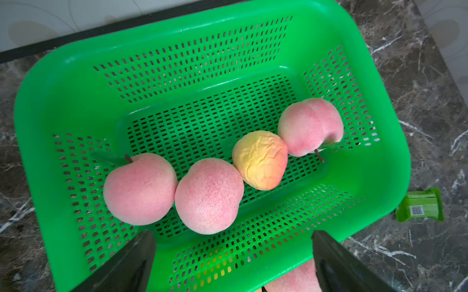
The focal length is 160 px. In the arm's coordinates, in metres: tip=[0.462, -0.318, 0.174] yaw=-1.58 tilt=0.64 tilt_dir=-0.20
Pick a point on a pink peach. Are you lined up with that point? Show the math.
Pink peach: at (209, 196)
Going straight down, the gripper lands at: (222, 208)
Offset right in the image ≈ -0.013 m
Offset up in the image ≈ 0.012 m
Image right, in the arm's axes = (cos(yaw), sin(yaw)) = (cos(-1.58), sin(-1.58)) = (-0.009, -1.000)
Image up, in the arm's axes = (-sin(yaw), cos(yaw)) = (1.000, -0.009)
Move = offset right * image right + offset up * image up = -0.013 * (-0.009, -1.000) + 0.012 * (1.000, -0.009) = (0.012, 0.013) m
Goal = tip + move = (0.462, -0.318) + (0.012, 0.013) = (0.474, -0.305) m
Length of the move = sqrt(0.012^2 + 0.013^2) = 0.018 m
Lined up (within 0.02 m)? 0.018 < 0.02, so yes
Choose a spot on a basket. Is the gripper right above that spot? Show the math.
Basket: at (379, 164)
Going straight down, the gripper lands at: (222, 208)
Offset right in the image ≈ 0.202 m
Offset up in the image ≈ 0.044 m
Image right, in the arm's axes = (cos(yaw), sin(yaw)) = (cos(-1.58), sin(-1.58)) = (-0.009, -1.000)
Image up, in the arm's axes = (-sin(yaw), cos(yaw)) = (1.000, -0.009)
Move = offset right * image right + offset up * image up = 0.202 * (-0.009, -1.000) + 0.044 * (1.000, -0.009) = (0.042, -0.202) m
Goal = tip + move = (0.462, -0.318) + (0.042, -0.202) = (0.504, -0.520) m
Length of the move = sqrt(0.042^2 + (-0.202)^2) = 0.206 m
Lined up (within 0.02 m)? 0.206 >= 0.02, so no
